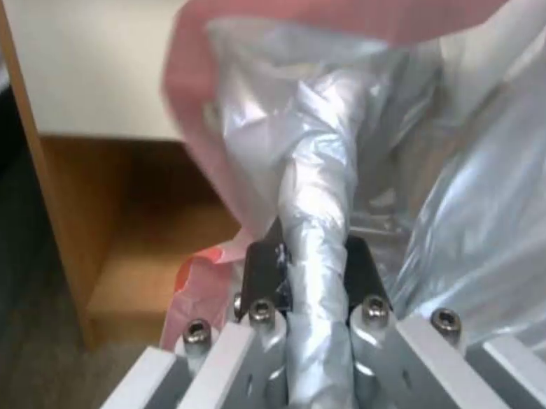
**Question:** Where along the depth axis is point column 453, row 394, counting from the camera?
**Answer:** Close to 6.9 cm.

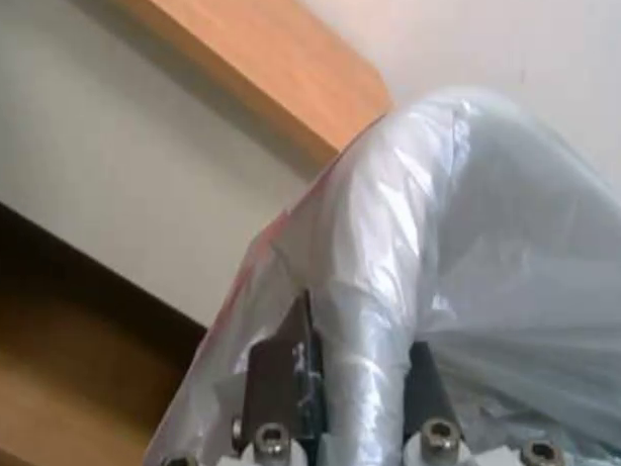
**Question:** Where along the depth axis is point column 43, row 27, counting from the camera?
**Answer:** Close to 32.5 cm.

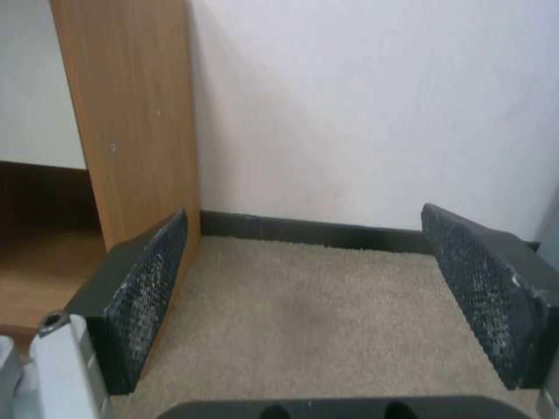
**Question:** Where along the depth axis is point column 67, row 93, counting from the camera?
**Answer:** Close to 29.6 cm.

